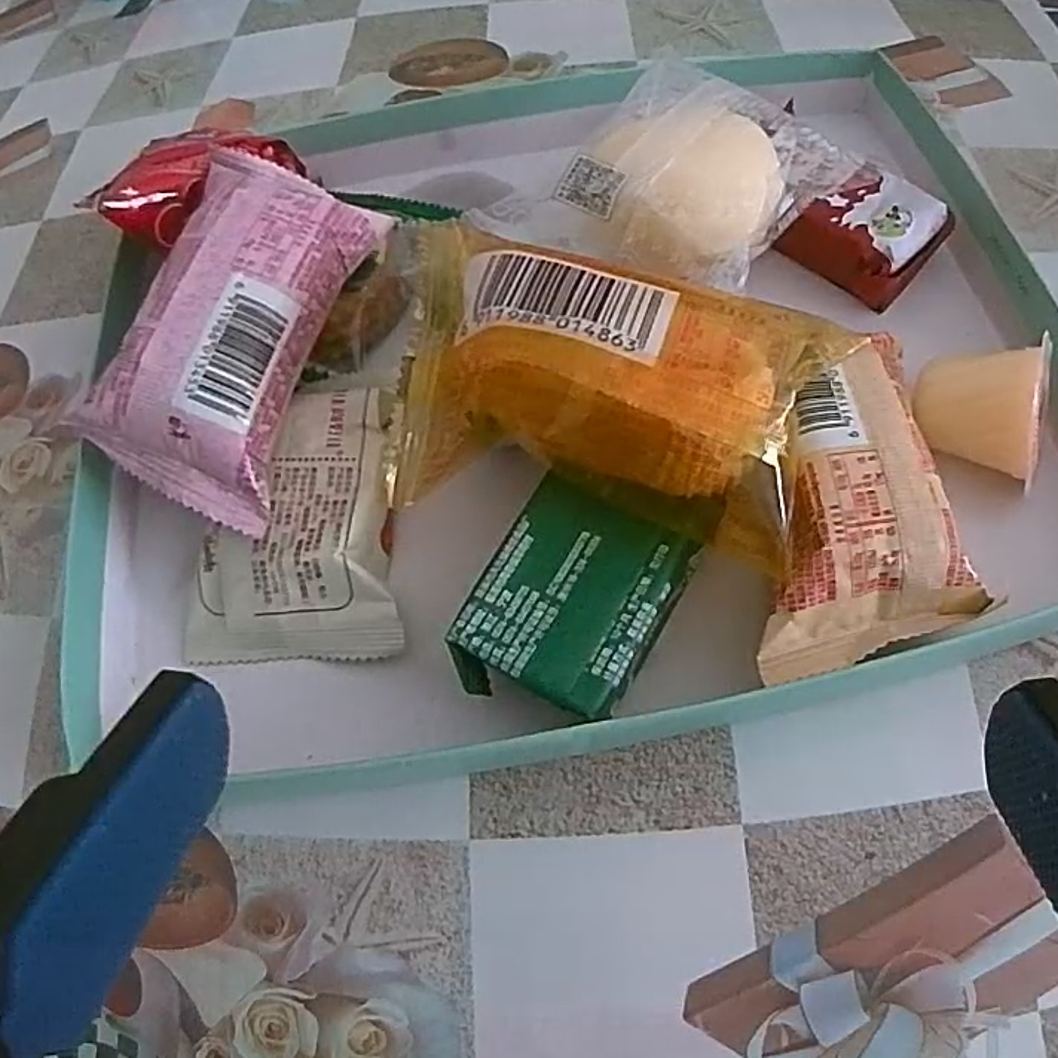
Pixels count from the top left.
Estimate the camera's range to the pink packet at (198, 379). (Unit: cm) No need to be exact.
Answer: 21
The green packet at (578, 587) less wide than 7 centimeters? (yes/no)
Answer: Yes
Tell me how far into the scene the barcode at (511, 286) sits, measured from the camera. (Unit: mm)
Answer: 203
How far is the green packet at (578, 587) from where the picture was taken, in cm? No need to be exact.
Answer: 21
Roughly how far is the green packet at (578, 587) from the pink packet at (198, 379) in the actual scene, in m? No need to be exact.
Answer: 0.11
